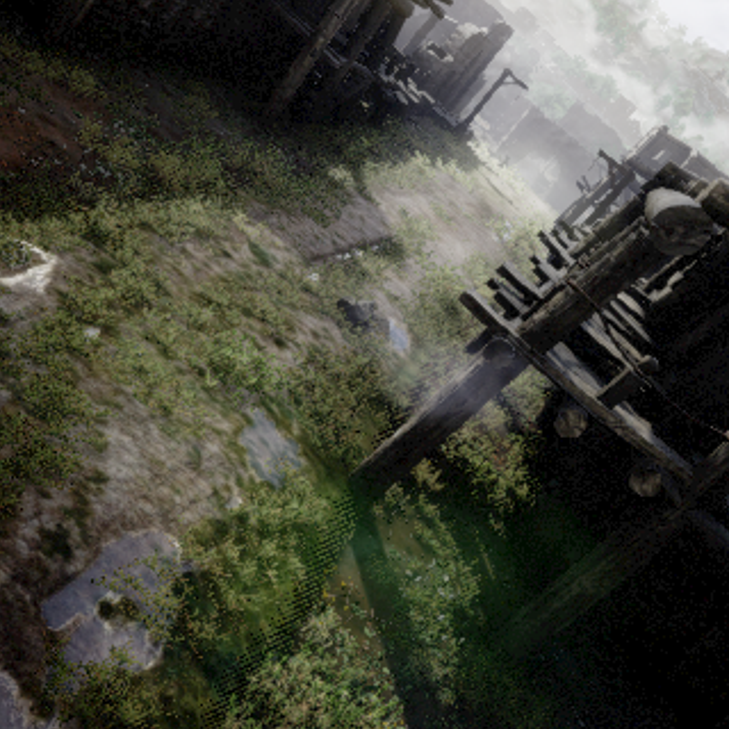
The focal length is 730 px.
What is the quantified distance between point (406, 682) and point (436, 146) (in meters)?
27.5

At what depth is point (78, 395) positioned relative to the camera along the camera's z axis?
7.05 m

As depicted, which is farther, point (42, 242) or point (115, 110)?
point (115, 110)

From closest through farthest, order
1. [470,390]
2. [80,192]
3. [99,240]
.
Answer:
[470,390], [99,240], [80,192]

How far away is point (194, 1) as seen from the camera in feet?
51.1

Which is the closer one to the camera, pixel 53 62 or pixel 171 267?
pixel 171 267

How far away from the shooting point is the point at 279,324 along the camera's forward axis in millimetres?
10533

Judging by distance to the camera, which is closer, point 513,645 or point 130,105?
point 513,645

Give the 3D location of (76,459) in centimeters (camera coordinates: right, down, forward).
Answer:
(-223, 69, 649)

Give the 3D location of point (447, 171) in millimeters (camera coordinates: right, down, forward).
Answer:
(3311, -7577, 27627)

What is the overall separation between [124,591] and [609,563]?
4663mm

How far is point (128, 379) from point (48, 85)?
6647 millimetres

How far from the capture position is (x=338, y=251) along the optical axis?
46.5 feet

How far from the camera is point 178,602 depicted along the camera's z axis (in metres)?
6.10

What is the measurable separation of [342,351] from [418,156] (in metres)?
15.9

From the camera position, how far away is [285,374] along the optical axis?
9371 mm

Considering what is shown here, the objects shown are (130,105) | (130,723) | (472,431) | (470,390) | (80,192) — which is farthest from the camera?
(130,105)

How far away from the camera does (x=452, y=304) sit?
1574 centimetres

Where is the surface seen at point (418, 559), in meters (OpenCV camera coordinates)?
(0.70, 2.23, 8.99)

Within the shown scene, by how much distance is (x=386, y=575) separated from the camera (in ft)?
27.7

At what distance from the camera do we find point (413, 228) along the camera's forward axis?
18.7m

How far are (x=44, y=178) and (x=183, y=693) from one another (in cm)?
646

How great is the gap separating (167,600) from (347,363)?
5427 mm
